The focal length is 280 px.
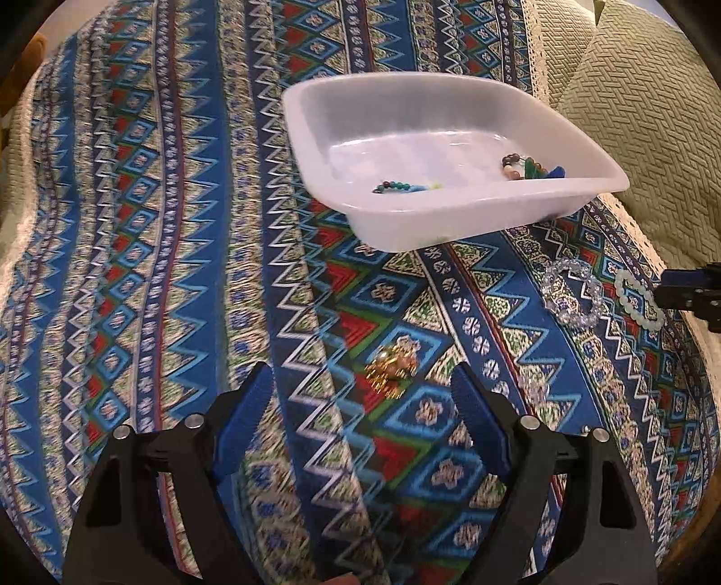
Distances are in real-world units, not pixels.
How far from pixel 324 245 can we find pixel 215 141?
0.172m

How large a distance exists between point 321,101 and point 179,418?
0.275m

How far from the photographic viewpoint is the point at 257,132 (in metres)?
0.229

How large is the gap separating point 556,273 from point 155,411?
0.289 metres

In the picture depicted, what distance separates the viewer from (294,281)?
17.2cm

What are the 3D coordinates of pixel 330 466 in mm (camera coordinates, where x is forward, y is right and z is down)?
(113, -13, 81)

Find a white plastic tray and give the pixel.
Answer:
(473, 221)

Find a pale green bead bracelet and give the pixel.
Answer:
(640, 299)

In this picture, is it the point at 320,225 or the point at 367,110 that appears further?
the point at 367,110

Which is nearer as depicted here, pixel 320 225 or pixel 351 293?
pixel 351 293

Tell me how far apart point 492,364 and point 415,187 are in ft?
0.501

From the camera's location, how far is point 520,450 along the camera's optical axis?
0.061 metres

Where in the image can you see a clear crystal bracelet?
[572, 293]

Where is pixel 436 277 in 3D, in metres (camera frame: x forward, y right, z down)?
(0.171, 0.048, -0.011)

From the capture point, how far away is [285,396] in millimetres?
134

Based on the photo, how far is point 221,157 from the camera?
226 millimetres

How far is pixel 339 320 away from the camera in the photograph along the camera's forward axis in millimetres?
157

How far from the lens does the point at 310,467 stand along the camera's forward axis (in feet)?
0.370

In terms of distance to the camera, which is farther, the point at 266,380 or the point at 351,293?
the point at 351,293

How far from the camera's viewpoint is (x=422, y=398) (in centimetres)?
13.1

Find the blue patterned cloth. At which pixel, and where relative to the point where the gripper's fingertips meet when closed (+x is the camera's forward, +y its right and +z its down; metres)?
(180, 270), offset (0.053, -0.138, -0.053)
